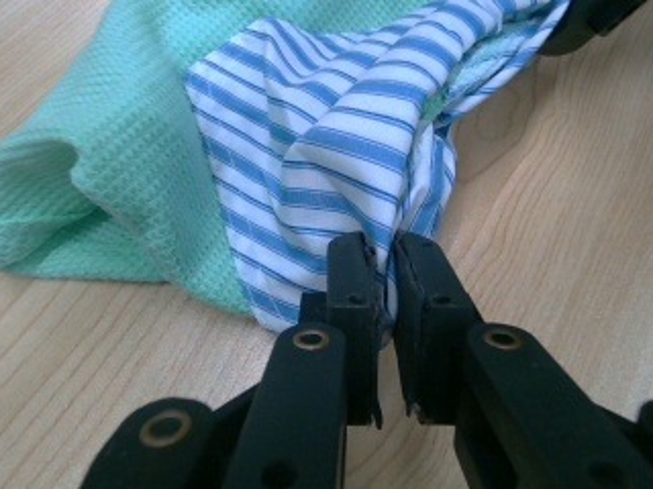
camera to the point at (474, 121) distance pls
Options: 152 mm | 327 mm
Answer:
152 mm
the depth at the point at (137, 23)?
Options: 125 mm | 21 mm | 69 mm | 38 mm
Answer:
125 mm
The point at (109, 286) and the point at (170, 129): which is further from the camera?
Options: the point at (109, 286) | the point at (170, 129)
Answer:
the point at (109, 286)
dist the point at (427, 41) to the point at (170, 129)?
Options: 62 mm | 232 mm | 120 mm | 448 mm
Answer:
62 mm
